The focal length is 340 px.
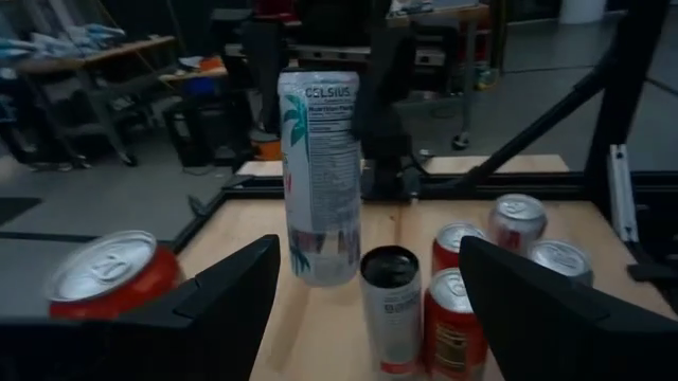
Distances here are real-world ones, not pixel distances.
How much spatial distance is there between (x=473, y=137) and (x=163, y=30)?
12.954 feet

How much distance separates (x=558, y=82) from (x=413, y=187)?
3.973 meters

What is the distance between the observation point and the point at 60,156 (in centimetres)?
329.6

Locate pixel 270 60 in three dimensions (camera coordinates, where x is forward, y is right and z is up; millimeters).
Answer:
(245, -50, 95)

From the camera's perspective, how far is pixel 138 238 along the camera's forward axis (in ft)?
0.659

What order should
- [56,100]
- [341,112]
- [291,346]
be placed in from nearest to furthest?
[341,112] < [291,346] < [56,100]

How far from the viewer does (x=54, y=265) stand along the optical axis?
206.2 cm

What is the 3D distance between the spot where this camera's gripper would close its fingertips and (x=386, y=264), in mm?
215

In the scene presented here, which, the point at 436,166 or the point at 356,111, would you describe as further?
the point at 436,166

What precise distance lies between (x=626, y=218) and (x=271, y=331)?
550mm

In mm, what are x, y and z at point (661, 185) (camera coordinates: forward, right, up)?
(586, 552, 14)

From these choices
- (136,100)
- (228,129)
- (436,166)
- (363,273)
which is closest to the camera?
(363,273)

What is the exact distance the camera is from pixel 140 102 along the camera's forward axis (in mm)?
3548

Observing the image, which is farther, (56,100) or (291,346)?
(56,100)

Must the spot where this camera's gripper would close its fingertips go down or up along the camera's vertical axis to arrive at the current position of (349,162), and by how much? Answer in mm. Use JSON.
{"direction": "up", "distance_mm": 40}

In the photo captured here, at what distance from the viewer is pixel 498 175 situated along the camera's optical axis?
67.7 cm

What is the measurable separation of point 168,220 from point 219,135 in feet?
2.840

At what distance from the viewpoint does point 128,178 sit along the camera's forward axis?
9.786ft

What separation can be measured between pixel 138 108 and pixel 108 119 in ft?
1.470

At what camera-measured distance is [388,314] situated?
11.99 inches

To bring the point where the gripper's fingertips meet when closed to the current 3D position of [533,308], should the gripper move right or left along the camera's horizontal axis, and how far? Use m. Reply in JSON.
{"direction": "right", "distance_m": 0.031}

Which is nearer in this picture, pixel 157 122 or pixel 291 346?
pixel 291 346

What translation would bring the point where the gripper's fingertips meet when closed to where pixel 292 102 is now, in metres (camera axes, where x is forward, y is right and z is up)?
(0.106, -0.040, 0.077)

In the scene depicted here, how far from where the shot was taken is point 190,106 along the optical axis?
9.442 feet

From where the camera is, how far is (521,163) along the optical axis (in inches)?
28.86

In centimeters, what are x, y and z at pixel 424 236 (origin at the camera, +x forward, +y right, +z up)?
(58.0, 14.0, -7.2)

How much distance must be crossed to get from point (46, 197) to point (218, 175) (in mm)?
1481
